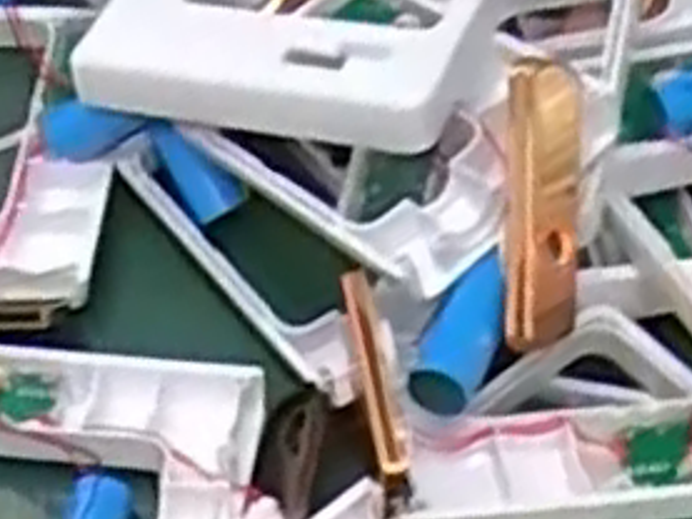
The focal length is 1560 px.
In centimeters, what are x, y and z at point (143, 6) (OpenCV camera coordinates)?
(-5.1, -6.4, 39.0)

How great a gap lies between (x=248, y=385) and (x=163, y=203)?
0.207 feet

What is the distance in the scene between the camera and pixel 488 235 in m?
0.343

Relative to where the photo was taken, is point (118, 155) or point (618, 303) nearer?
point (618, 303)

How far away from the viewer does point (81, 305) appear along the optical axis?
0.392m

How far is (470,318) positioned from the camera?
0.331 meters

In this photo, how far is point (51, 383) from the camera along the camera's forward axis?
37.1cm

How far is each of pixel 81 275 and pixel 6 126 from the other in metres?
0.061

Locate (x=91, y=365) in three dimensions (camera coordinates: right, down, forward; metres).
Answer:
(-0.061, 0.025, 0.372)

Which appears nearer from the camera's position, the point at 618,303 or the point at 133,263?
the point at 618,303

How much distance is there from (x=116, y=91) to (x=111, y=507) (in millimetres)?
99

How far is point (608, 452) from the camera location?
0.330m

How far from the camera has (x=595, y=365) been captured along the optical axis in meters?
0.366

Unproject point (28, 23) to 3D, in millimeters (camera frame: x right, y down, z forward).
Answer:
(-89, -66, 435)

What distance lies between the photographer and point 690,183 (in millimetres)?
387

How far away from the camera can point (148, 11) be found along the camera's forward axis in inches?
15.22

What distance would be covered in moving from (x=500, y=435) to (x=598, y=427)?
2.1cm

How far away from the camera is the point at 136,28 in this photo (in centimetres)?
38.7

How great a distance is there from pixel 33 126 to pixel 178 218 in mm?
47

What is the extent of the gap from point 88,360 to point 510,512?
11.4 cm
